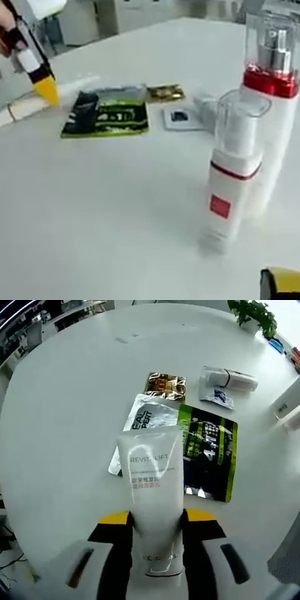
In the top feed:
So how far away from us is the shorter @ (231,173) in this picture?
about 15.5 centimeters
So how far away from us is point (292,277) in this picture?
about 8.9 centimeters
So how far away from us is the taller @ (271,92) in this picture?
about 15.7 centimeters
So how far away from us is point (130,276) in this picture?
about 18.7 centimeters
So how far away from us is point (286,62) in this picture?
about 15.0 centimeters
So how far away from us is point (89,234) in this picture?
about 21.9 centimeters
